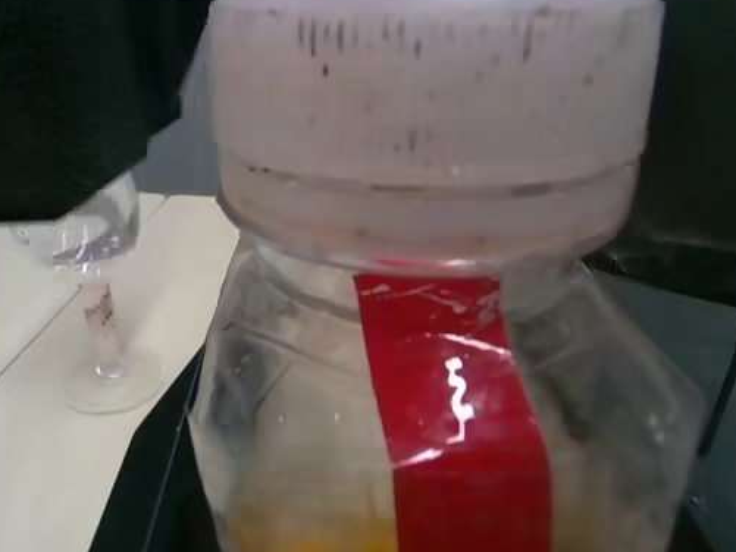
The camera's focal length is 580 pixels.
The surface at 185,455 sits 65 millimeters from the camera.
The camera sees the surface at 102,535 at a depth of 61 millimeters.
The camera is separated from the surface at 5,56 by 68 millimeters.
